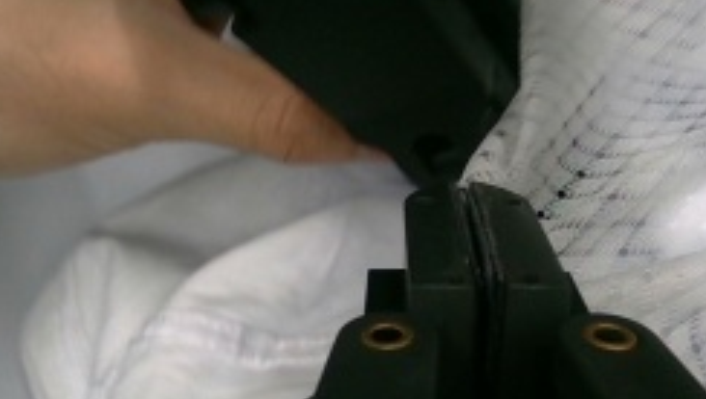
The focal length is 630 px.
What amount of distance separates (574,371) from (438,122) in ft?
0.212

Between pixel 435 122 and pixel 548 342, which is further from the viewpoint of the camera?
pixel 435 122

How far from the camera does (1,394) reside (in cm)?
22.4

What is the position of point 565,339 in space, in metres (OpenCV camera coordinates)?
(0.024, 0.016, 0.070)

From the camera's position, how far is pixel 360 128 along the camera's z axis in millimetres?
119

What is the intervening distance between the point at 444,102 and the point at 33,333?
177 millimetres

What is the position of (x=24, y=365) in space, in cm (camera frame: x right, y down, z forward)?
(-11.2, 5.7, 22.5)

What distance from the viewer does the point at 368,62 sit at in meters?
0.107

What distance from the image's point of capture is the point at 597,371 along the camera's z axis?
0.063 m

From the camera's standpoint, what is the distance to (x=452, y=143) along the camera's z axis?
126mm

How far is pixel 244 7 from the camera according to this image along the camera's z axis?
3.77 inches

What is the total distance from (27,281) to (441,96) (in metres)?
0.188

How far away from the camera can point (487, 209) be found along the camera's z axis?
0.097 m

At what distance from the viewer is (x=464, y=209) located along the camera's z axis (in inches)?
4.02

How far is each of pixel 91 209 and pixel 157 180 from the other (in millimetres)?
26

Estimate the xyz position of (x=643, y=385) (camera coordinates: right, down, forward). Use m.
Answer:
(0.029, 0.019, 0.061)

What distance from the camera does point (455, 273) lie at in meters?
0.080

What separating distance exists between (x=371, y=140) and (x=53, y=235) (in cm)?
16.9
